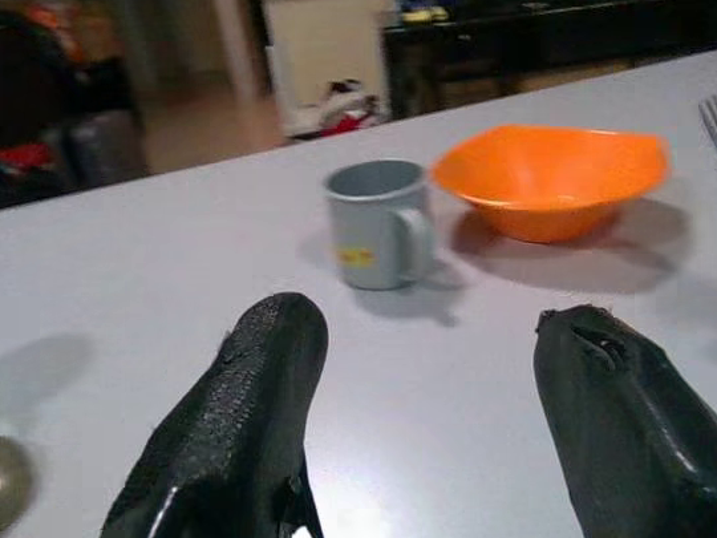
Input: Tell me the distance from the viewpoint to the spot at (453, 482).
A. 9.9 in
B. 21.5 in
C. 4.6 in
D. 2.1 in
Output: A. 9.9 in
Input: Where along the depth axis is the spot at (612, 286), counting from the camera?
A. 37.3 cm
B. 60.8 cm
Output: A. 37.3 cm
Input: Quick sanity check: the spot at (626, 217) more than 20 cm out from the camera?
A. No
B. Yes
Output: B. Yes
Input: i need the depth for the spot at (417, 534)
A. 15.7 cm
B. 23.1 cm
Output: B. 23.1 cm
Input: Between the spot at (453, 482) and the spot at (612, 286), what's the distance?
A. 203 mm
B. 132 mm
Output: A. 203 mm
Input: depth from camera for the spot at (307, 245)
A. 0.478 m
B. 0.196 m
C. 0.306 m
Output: A. 0.478 m
